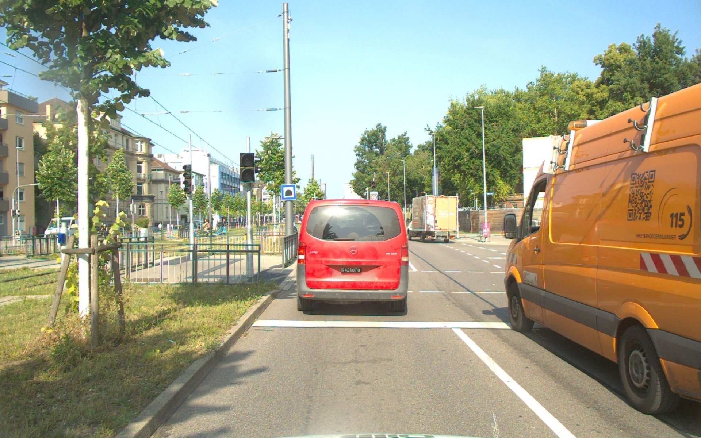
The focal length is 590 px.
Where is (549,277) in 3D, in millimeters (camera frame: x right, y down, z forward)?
(2344, 714, 7155)

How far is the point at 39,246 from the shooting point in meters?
26.1

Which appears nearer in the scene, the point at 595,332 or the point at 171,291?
the point at 595,332

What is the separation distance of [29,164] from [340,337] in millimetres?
70682

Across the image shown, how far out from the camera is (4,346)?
22.2 feet

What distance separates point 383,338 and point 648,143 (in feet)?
13.9

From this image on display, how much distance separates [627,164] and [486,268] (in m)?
14.0

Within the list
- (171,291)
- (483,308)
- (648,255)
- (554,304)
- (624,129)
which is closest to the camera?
(648,255)

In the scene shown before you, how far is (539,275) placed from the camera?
24.7ft

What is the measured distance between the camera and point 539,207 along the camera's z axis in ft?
26.5

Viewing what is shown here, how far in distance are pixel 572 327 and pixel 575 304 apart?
396 millimetres

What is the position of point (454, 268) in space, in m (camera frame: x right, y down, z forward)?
(3.19, 1.63, 19.12)

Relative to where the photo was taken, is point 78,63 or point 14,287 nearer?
point 78,63

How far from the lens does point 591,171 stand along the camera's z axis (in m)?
6.15

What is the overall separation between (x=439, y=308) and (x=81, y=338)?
603cm

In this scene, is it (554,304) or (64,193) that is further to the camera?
(64,193)

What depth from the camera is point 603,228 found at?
570cm

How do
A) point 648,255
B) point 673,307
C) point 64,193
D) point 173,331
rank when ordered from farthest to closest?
point 64,193 → point 173,331 → point 648,255 → point 673,307

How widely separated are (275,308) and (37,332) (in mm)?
3735

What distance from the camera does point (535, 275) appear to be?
7.70 metres

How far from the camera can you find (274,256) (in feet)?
79.1

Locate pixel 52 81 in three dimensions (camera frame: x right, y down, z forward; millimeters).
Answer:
(-3321, -1390, 6433)

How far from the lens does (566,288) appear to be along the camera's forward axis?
6.61 m
